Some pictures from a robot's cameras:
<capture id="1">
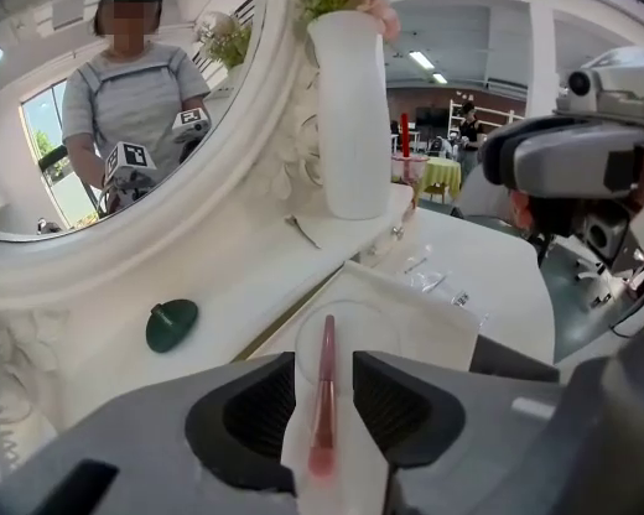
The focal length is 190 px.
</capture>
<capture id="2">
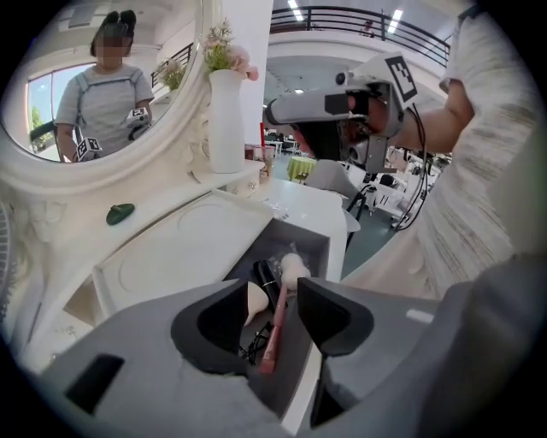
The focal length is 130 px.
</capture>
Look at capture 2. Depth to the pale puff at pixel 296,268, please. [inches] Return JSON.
{"answer_in": 6.6}
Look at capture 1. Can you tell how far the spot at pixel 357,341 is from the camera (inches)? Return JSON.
{"answer_in": 5.4}
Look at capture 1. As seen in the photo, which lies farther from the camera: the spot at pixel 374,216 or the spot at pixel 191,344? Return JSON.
{"answer": "spot at pixel 374,216"}
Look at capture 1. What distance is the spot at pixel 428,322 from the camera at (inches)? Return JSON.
{"answer_in": 5.5}
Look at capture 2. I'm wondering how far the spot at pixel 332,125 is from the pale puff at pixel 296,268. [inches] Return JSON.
{"answer_in": 7.8}
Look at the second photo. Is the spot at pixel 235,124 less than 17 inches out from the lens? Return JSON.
{"answer": true}
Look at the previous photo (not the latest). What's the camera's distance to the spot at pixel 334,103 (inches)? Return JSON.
{"answer_in": 6.8}
